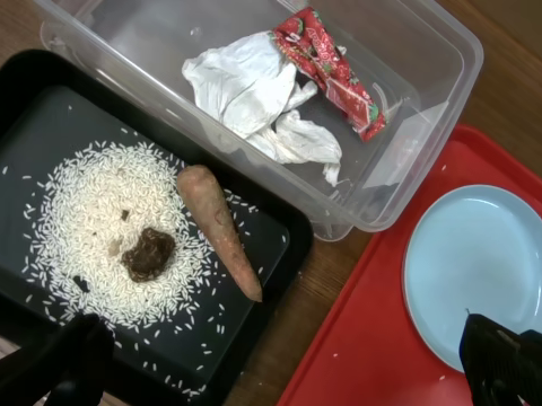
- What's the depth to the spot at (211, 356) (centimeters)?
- 30.9 centimetres
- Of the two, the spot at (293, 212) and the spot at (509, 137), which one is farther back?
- The spot at (509, 137)
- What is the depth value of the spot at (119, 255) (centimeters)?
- 30.5 centimetres
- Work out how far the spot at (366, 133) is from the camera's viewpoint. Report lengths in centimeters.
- 35.1 centimetres
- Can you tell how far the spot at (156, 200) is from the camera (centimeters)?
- 31.7 centimetres
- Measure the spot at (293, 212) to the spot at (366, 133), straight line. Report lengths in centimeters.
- 11.2 centimetres
